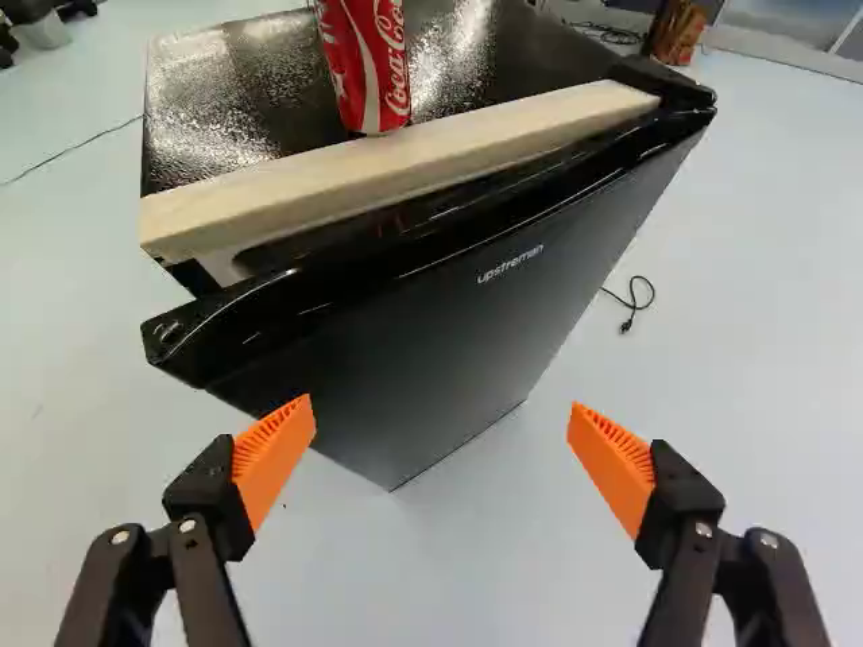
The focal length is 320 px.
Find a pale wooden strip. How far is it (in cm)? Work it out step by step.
Location: (393, 167)
Opposite edges: (141, 236), (647, 93)
Span in the image = sqrt((647 - 141)^2 + (236 - 93)^2) = 526 px
Real span: about 42.9 cm
Depth = focal length * real span / span in the image = 320 * 42.9 / 526 = 26.1 cm
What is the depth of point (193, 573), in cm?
9.0
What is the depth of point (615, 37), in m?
2.541
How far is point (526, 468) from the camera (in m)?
0.906
